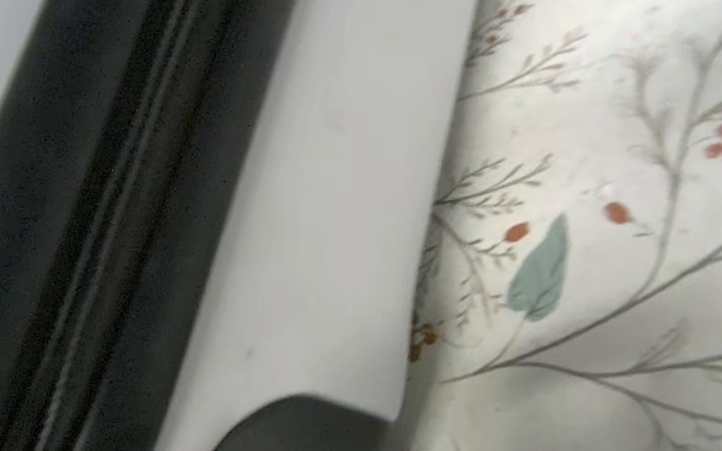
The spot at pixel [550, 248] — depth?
Approx. 17.3 centimetres
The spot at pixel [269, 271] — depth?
Approx. 11.4 centimetres
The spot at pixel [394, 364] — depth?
Approx. 14.4 centimetres
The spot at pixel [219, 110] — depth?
Approx. 10.2 centimetres
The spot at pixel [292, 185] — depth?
Approx. 12.0 centimetres
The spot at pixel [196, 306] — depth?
Approx. 9.8 centimetres
